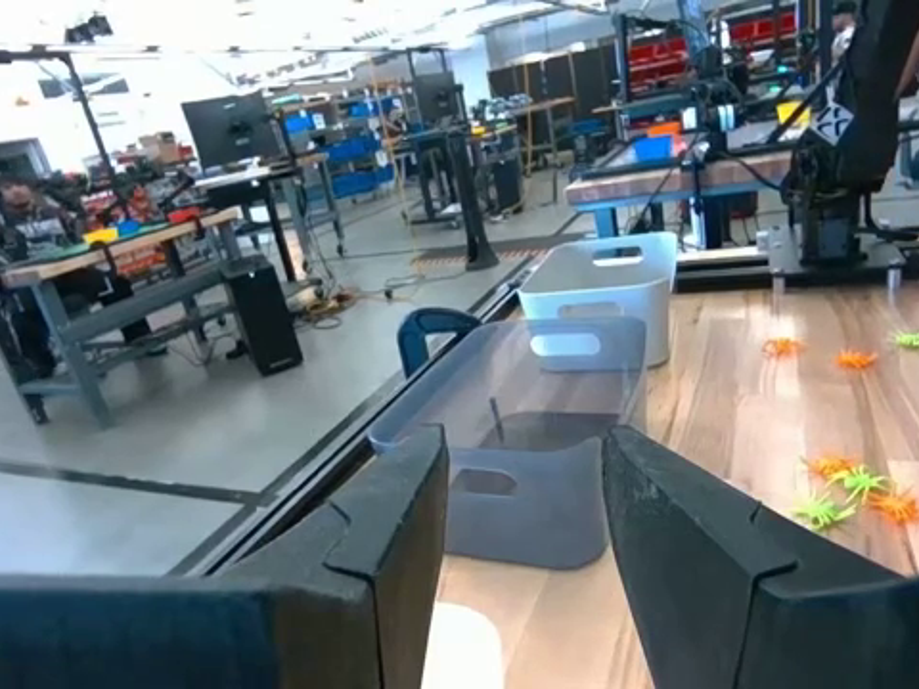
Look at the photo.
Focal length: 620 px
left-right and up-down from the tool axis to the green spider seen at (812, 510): Right by 18 cm; down by 15 cm
